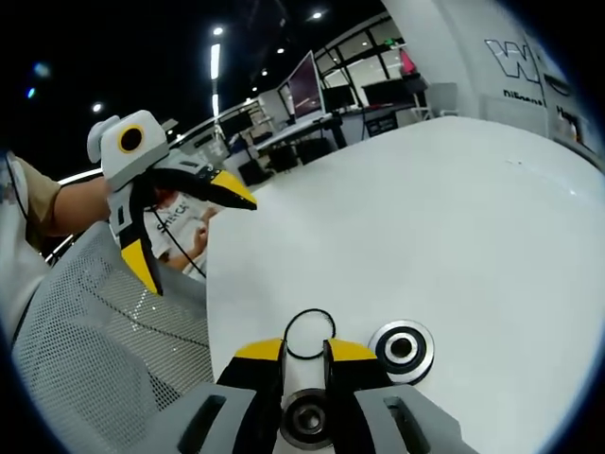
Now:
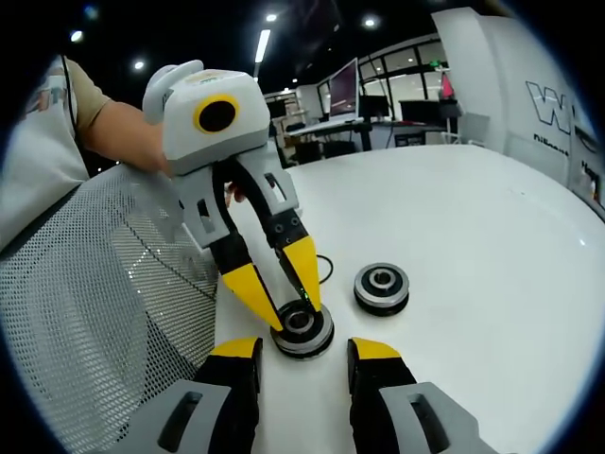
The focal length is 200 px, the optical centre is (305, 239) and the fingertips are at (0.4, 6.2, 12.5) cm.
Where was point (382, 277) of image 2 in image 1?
[401, 347]
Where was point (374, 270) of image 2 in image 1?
[391, 337]
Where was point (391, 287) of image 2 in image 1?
[413, 358]
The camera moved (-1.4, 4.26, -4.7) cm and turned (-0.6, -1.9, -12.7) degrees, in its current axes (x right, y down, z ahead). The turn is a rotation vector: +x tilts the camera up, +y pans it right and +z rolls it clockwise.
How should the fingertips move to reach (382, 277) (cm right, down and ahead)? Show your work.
Same point in image 1: (401, 347)
Lens distortion: too large to triangulate
Estimated depth: about 14.2 cm
Right of the camera: about 5.8 cm
Down from the camera: about 2.9 cm
From the fingertips = (right, down, depth) - fingertips = (5.8, 2.9, 14.2) - (0.4, 6.2, 12.5) = (5.4, -3.3, 1.7) cm
Between the fingers? no
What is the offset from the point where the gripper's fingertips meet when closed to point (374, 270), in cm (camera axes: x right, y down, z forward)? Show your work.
Same point in image 1: (391, 337)
Lens distortion: too large to triangulate
Estimated depth: about 14.7 cm
Right of the camera: about 5.4 cm
Down from the camera: about 2.4 cm
From the fingertips = (right, down, depth) - fingertips = (5.4, 2.4, 14.7) - (0.4, 6.2, 12.5) = (5.0, -3.8, 2.2) cm
Between the fingers? no
